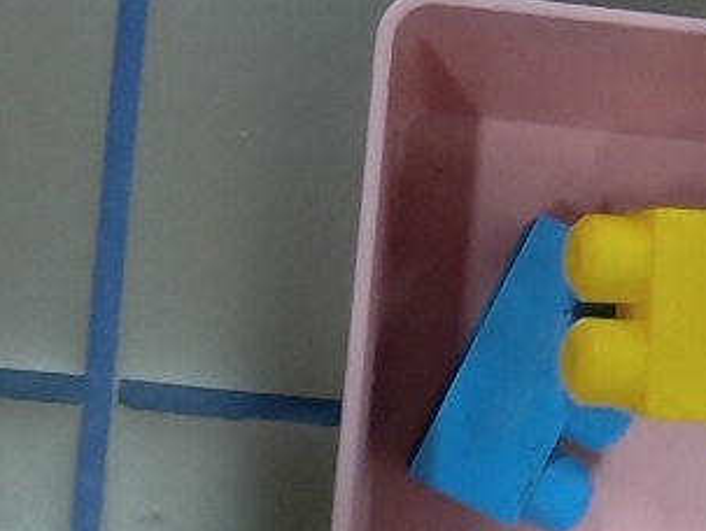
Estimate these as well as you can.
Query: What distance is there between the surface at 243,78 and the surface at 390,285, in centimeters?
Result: ~9.3cm
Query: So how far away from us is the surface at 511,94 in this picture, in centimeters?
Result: ~35.8cm
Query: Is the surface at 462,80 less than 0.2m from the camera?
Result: no
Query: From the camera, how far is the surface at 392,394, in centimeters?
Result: ~38.3cm
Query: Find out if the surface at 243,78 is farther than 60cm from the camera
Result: no
